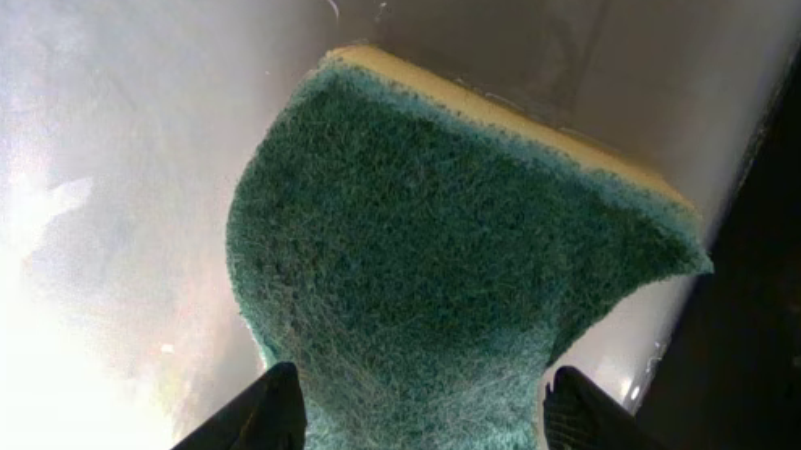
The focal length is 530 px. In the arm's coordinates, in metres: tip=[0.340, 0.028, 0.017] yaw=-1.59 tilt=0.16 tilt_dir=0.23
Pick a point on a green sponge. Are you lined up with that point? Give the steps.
Green sponge: pixel (444, 235)
Spot straight below the gripper: (419, 391)
Error right in the picture ~ 0.003 m
Error up in the picture ~ 0.032 m
Picture right, in the arm's axes = (cos(yaw), sin(yaw)) = (cos(-1.59), sin(-1.59)) = (-0.019, -1.000)
Picture up, in the arm's axes = (-sin(yaw), cos(yaw)) = (1.000, -0.019)
Move = error right * picture right + error up * picture up = 0.003 * (-0.019, -1.000) + 0.032 * (1.000, -0.019) = (0.032, -0.004) m
New position = tip + move = (0.340, 0.028) + (0.032, -0.004) = (0.372, 0.024) m
Distance to move = sqrt(0.032**2 + (-0.004)**2) = 0.032 m
Lined up (within 0.02 m)? 0.032 >= 0.02, so no
